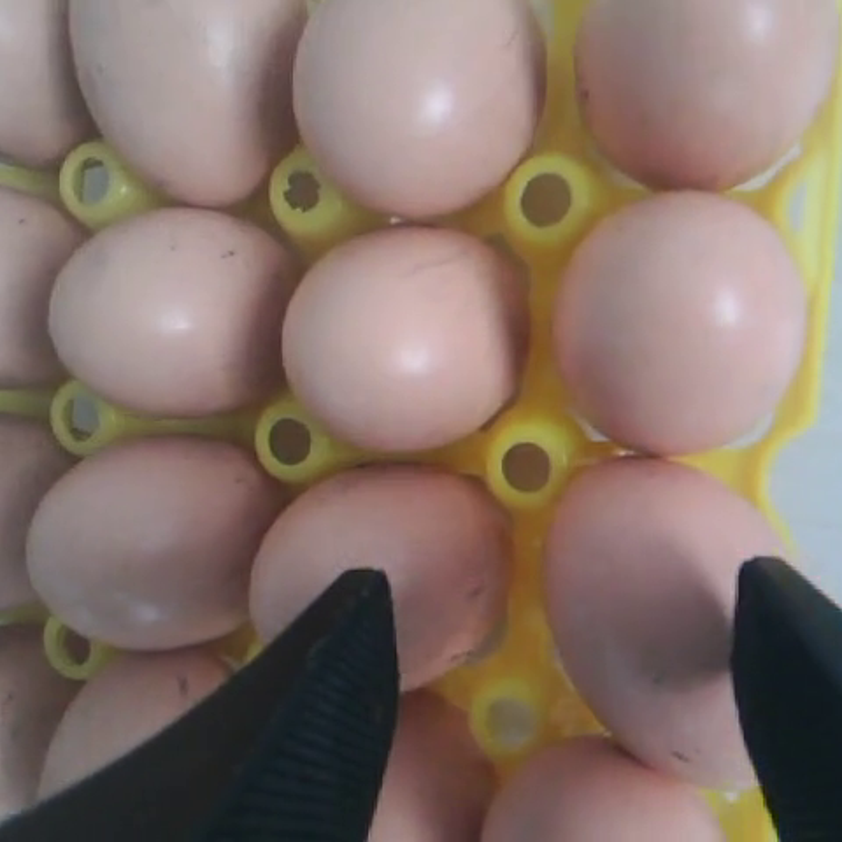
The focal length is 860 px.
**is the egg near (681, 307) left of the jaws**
Nope

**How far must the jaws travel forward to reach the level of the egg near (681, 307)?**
0.028 metres

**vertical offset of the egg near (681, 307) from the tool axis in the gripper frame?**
0.039 metres up

